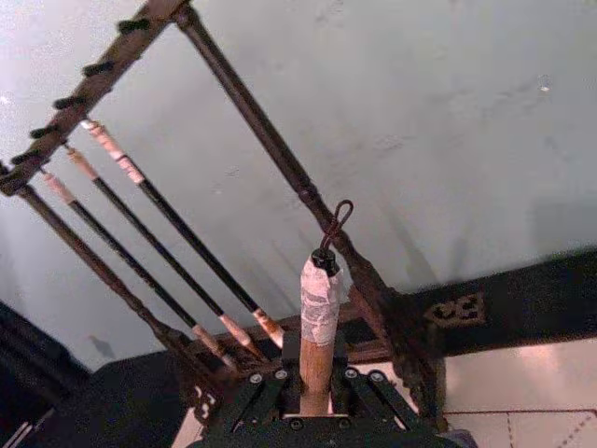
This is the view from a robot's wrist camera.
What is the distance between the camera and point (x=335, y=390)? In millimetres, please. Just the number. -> 145
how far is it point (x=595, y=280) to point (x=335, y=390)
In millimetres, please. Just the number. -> 277
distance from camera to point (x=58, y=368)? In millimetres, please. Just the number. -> 867
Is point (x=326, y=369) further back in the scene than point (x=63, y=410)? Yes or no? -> No
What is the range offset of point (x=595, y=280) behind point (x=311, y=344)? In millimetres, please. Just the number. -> 157
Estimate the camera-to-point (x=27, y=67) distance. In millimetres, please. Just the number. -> 406
